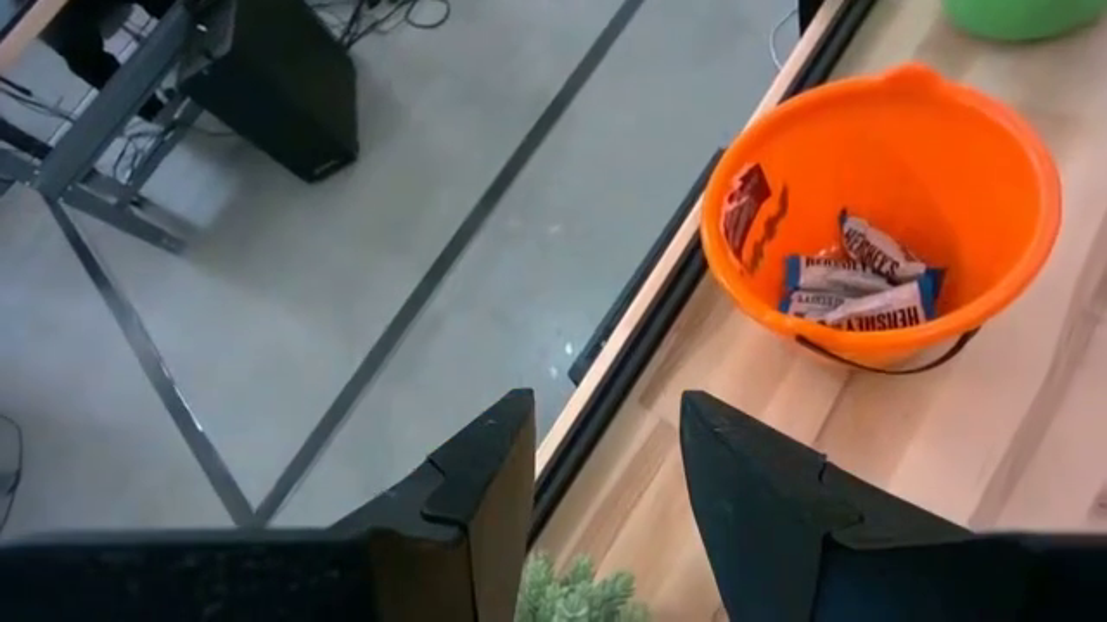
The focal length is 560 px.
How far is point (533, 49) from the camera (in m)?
1.965
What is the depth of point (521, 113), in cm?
186.8
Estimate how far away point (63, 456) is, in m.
2.246
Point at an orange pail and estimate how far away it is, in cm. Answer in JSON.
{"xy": [883, 206], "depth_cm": 38.2}
